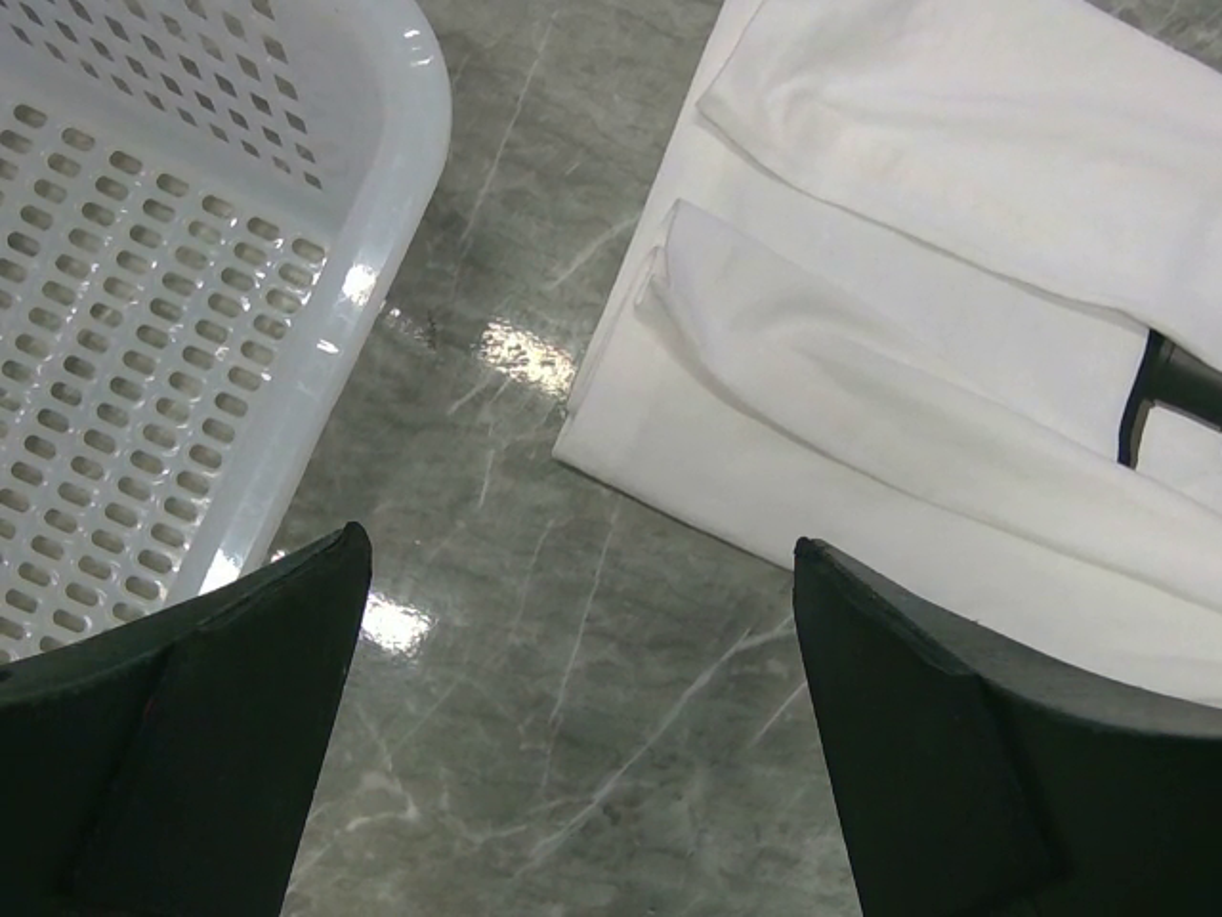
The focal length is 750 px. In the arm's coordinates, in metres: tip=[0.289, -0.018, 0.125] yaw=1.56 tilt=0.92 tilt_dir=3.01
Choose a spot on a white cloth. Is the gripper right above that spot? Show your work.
White cloth: pixel (1033, 138)
Going straight down, the gripper lands at: (545, 522)
Error right in the picture ≈ 0.183 m
Error up in the picture ≈ 0.147 m
Picture right, in the arm's axes = (cos(yaw), sin(yaw)) = (cos(1.56), sin(1.56)) = (0.011, 1.000)
Picture up, in the arm's axes = (-sin(yaw), cos(yaw)) = (-1.000, 0.011)
Move = error right × picture right + error up × picture up = 0.183 × (0.011, 1.000) + 0.147 × (-1.000, 0.011) = (-0.145, 0.185) m
New position = tip + move = (0.289, -0.018) + (-0.145, 0.185) = (0.144, 0.167) m
Length of the move = √((-0.145)² + 0.185²) = 0.235 m
Lined up (within 0.02 m)? 0.235 ≥ 0.02, so no
